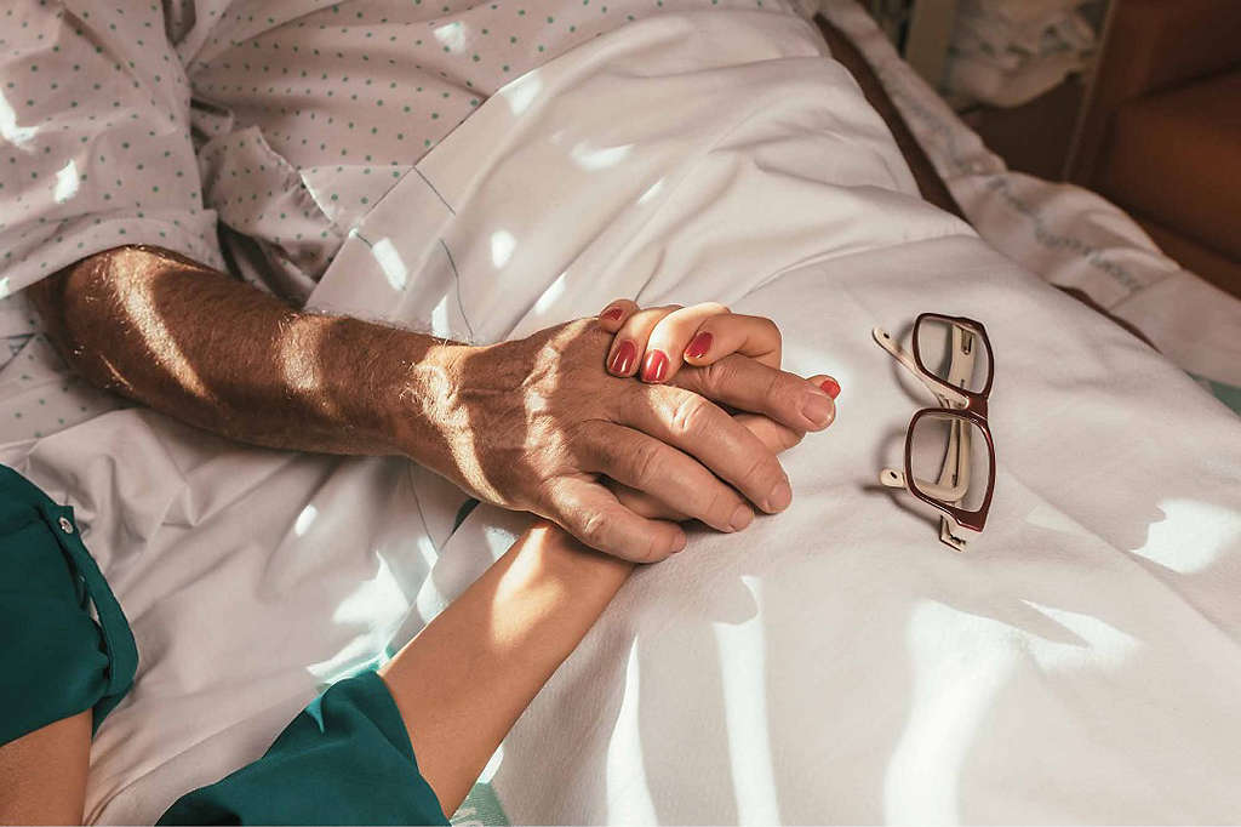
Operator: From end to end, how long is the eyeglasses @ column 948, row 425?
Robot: about 4.9 in
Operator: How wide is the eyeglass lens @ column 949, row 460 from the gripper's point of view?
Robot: about 2.3 in
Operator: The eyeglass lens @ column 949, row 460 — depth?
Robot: about 31.7 in
